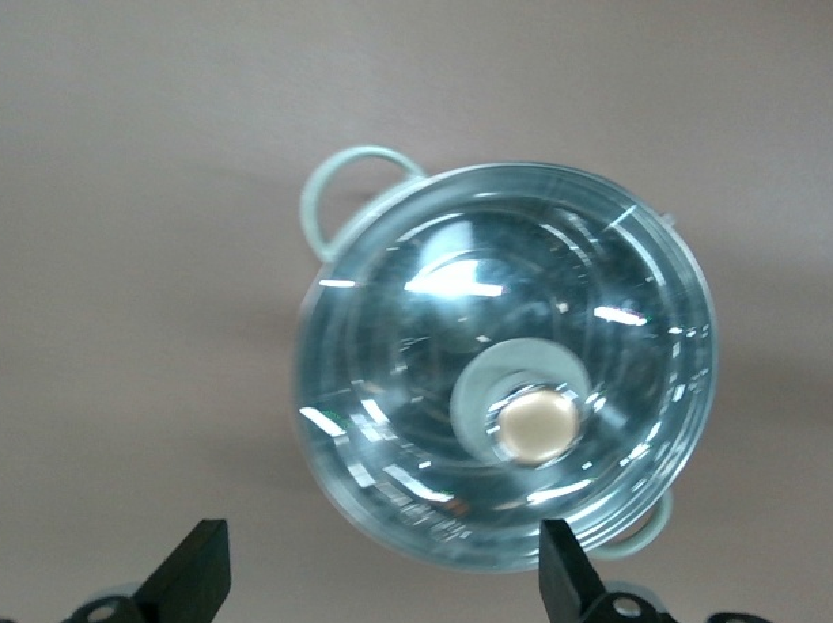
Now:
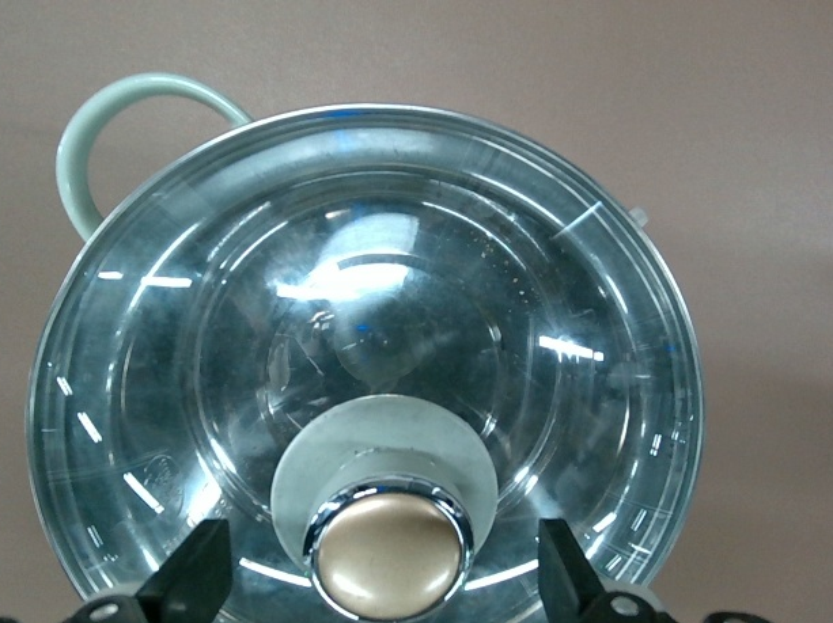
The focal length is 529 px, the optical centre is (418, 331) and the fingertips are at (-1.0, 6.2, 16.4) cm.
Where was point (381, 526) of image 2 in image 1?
[533, 407]
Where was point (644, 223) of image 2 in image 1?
[673, 224]
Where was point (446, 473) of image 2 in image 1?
[562, 381]
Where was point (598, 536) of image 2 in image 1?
[642, 445]
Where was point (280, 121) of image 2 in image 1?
[446, 177]
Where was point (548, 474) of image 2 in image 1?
[609, 402]
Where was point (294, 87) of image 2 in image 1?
[408, 131]
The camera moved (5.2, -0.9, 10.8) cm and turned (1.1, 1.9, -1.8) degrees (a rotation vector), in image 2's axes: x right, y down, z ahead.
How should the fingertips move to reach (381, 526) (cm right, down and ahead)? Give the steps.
Match in image 1: (533, 407)
Lens distortion: small
Without the rotation = (533, 407) rotated by (-1.1, -1.9, 1.8) degrees = (512, 420)
Disparity in x = 512 - 381 = 131 px
Pixels from centre = 512 - 418 = 94 px
Depth = (focal length * move right - pixels from centre * move ahead) / disparity = (529 * 5.2 - 94 * 10.8) / 131 = (2750.8 - 1015.2) / 131 = 1735.6 / 131 = 13.2 cm
Right of the camera = (x - centre x) * depth / focal length = (381 - 418) * 13.2 / 529 = -0.9 cm
Down from the camera = (y - centre y) * depth / focal length = (526 - 331) * 13.2 / 529 = 4.9 cm
Offset = (right, down, depth) - fingertips = (-0.9, 4.9, 13.2) - (-1.0, 6.2, 16.4) = (0.1, -1.3, -3.2) cm
Between the fingers? maybe
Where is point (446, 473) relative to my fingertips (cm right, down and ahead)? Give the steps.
Match in image 1: (562, 381)
Lens distortion: small
Without the rotation = (562, 381) rotated by (-1.1, -1.9, 1.8) degrees = (542, 395)
Disparity in x = 542 - 446 = 96 px
Pixels from centre = 542 - 418 = 124 px
Depth = (focal length * move right - pixels from centre * move ahead) / disparity = (529 * 5.2 - 124 * 10.8) / 96 = (2750.8 - 1339.2) / 96 = 1411.6 / 96 = 14.7 cm
Right of the camera = (x - centre x) * depth / focal length = (446 - 418) * 14.7 / 529 = 0.8 cm
Down from the camera = (y - centre y) * depth / focal length = (473 - 331) * 14.7 / 529 = 3.9 cm
Offset = (right, down, depth) - fingertips = (0.8, 3.9, 14.7) - (-1.0, 6.2, 16.4) = (1.8, -2.3, -1.7) cm
Between the fingers? no
